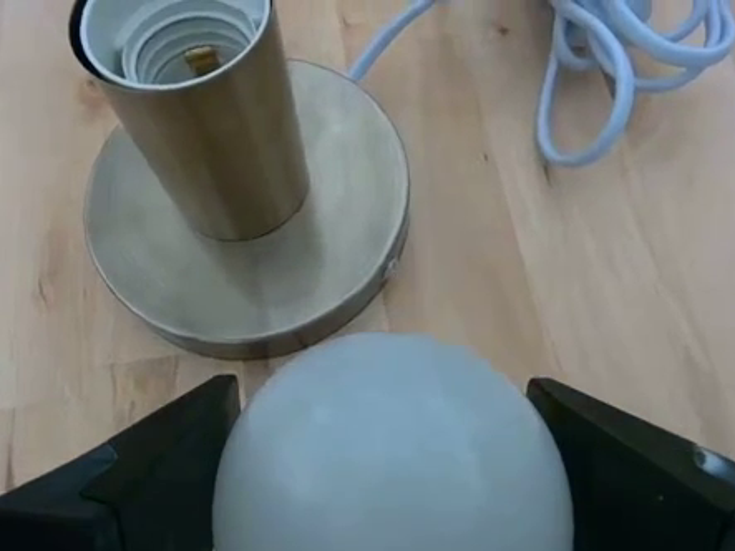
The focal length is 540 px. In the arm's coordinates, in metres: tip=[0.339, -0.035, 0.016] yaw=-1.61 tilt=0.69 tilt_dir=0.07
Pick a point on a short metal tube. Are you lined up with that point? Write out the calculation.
Short metal tube: pixel (199, 117)
Spot straight below the gripper: (383, 389)
Gap right in the image: about -0.036 m
Gap up in the image: about 0.054 m
Image right, in the arm's axes = (cos(yaw), sin(yaw)) = (cos(-1.61), sin(-1.61)) = (-0.039, -0.999)
Image up, in the arm's axes = (-sin(yaw), cos(yaw)) = (0.999, -0.039)
Move = gap right * image right + gap up * image up = -0.036 * (-0.039, -0.999) + 0.054 * (0.999, -0.039) = (0.055, 0.034) m
Target = tip + move = (0.339, -0.035) + (0.055, 0.034) = (0.394, -0.001) m
Distance to move = sqrt(0.055^2 + 0.034^2) = 0.065 m
Lined up (within 0.02 m)? 0.065 >= 0.02, so no
